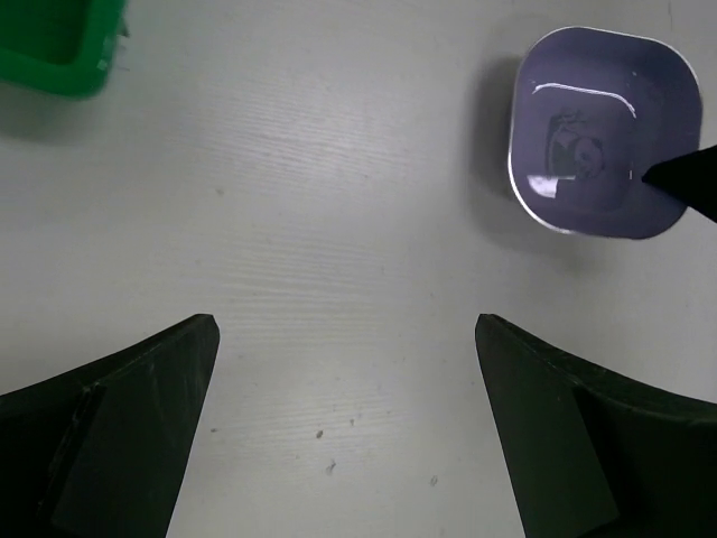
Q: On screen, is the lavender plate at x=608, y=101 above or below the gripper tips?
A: Above.
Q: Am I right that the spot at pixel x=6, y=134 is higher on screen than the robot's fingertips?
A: Yes.
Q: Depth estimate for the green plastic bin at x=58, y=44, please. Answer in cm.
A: 22.0 cm.
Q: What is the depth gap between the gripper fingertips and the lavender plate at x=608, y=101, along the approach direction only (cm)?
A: 23.6 cm.
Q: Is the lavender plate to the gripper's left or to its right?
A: Right.
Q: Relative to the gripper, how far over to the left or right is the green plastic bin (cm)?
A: 14.7 cm left.
